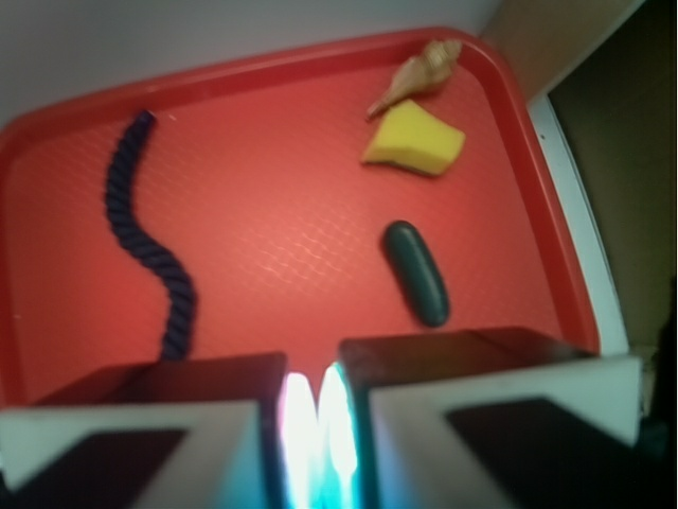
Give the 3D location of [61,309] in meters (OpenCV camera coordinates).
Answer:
(-0.174, 0.033, 0.223)

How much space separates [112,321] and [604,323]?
1.158ft

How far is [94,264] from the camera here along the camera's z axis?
227 mm

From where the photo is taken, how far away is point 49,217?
0.751ft

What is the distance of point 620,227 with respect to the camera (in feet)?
0.785

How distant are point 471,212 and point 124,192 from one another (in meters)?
0.242

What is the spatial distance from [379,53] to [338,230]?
131 millimetres

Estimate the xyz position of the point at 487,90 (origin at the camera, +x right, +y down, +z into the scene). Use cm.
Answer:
(12.6, -12.8, 25.7)

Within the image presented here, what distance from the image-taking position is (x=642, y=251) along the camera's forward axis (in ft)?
0.742

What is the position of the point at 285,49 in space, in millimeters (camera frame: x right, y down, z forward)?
(-26, -147, 238)

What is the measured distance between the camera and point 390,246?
0.751 feet

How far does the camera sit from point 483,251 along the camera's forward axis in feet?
0.808

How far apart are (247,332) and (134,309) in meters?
0.076

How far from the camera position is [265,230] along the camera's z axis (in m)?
0.237

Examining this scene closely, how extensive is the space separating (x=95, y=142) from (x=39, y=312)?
4.83 inches

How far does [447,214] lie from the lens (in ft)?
0.812

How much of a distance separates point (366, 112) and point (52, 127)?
0.734 feet

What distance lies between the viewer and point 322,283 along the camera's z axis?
236 mm
